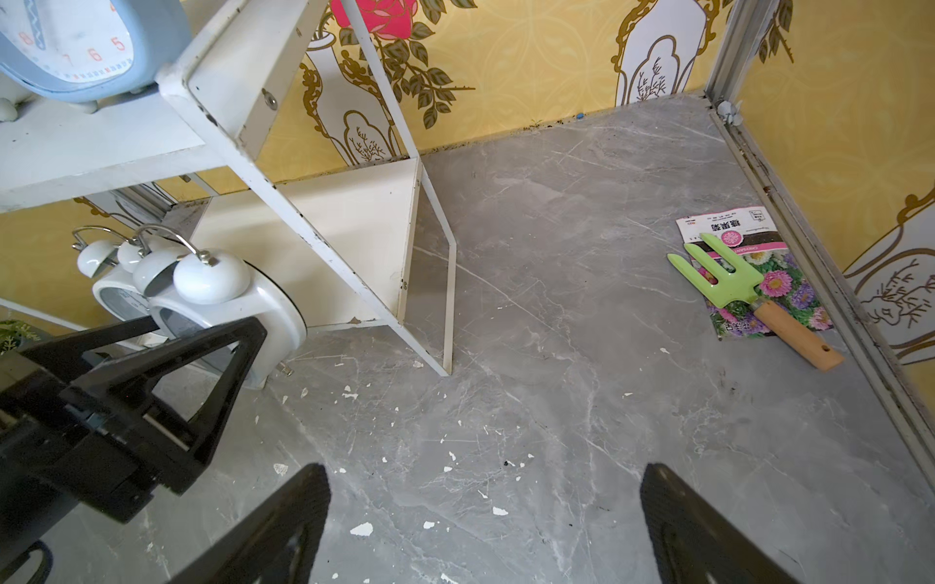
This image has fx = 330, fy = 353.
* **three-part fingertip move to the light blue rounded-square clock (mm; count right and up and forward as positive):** -180, +122, +143
